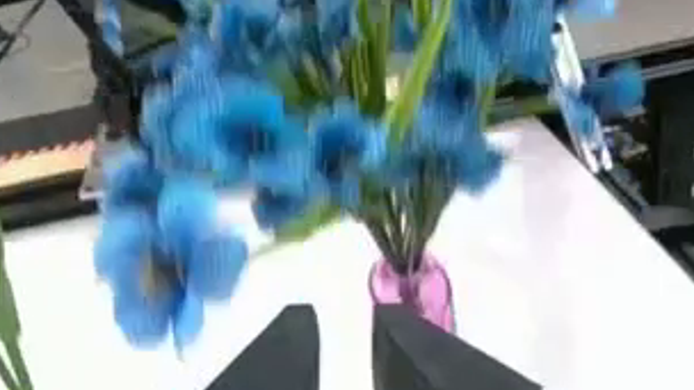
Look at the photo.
Okay, pixel (416,158) versus pixel (578,350): which one's closer to the camera? Use a full sentence. -> Between pixel (416,158) and pixel (578,350), the one more in the foreground is pixel (416,158).
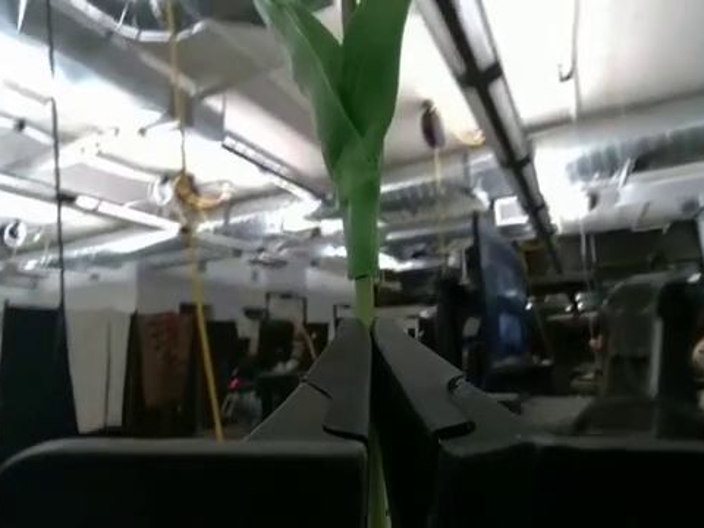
Okay, pixel (401,242) versus pixel (558,38): which one's closer to the camera? Use a full sentence. -> Between pixel (401,242) and pixel (558,38), the one more in the foreground is pixel (558,38).
